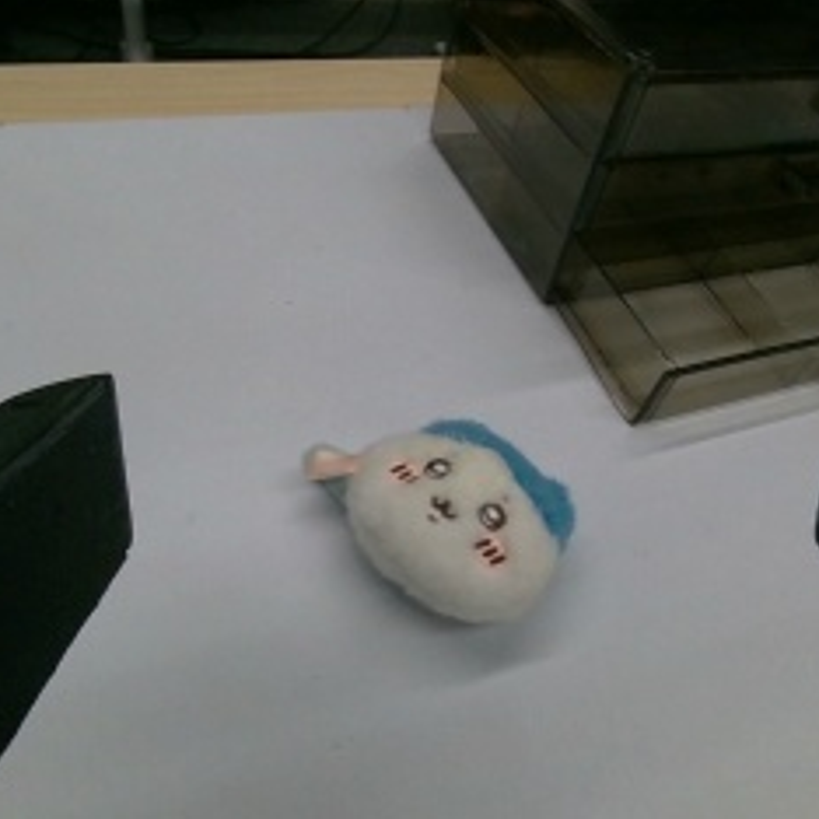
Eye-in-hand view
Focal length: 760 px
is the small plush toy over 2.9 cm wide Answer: yes
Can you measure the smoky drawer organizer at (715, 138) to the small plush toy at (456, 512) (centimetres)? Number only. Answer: 17.7
